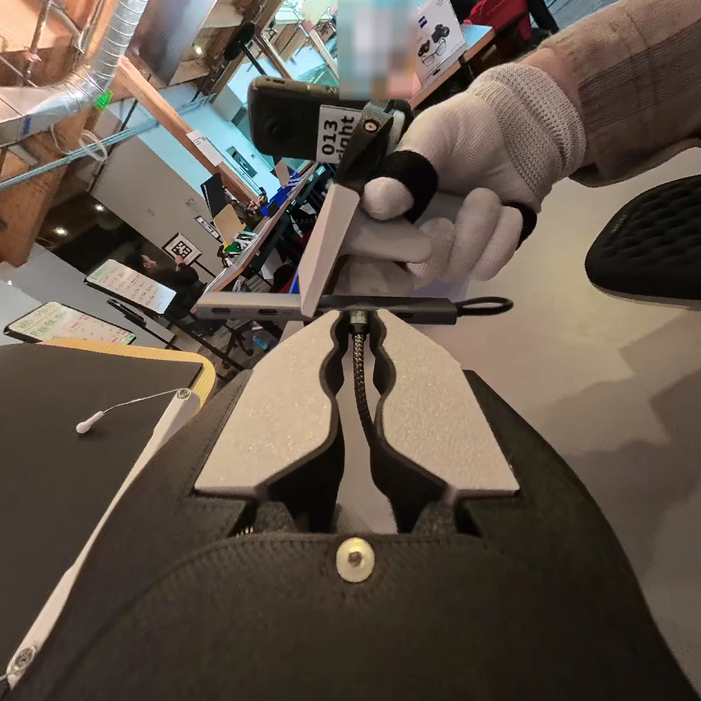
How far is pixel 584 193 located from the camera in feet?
1.200

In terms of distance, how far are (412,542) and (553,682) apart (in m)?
0.022

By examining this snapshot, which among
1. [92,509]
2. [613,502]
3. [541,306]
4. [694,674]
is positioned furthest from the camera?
[541,306]

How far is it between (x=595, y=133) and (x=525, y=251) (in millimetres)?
211

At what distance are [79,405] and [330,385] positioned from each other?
0.353m

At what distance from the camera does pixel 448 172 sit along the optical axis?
177mm

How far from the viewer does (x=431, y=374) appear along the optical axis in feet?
0.300

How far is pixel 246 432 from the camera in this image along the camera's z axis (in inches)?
2.98

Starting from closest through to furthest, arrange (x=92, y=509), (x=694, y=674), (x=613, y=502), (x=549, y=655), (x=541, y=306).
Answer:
(x=549, y=655), (x=694, y=674), (x=613, y=502), (x=92, y=509), (x=541, y=306)

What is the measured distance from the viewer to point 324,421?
78mm

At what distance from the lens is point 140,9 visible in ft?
9.368

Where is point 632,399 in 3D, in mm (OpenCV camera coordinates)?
(200, 34, 217)

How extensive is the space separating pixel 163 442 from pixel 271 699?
0.294m

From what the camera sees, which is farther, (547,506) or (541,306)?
(541,306)

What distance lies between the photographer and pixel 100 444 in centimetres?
29.7

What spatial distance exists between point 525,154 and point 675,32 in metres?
0.083

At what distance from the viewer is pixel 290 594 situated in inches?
1.84

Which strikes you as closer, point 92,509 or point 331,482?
point 92,509

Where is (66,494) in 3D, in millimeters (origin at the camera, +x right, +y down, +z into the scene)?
(-229, 116, 265)

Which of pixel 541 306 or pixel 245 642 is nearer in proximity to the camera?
pixel 245 642

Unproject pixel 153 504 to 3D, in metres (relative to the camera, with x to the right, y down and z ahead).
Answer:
(-0.037, 0.029, 0.062)

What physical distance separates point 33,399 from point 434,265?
1.338 feet

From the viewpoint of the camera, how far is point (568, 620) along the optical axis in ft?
0.142
